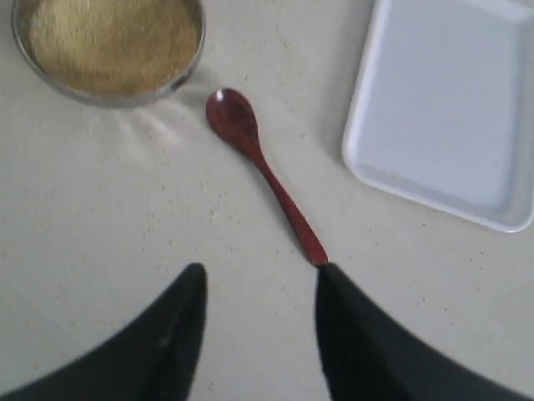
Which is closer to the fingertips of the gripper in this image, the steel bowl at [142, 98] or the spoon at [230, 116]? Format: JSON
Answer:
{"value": "steel bowl"}
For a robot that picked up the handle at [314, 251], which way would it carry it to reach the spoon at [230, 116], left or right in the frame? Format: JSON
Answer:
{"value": "left"}
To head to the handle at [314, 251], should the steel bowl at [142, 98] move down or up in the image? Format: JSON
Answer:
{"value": "down"}
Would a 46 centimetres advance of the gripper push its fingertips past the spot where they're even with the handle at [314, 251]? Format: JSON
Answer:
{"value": true}
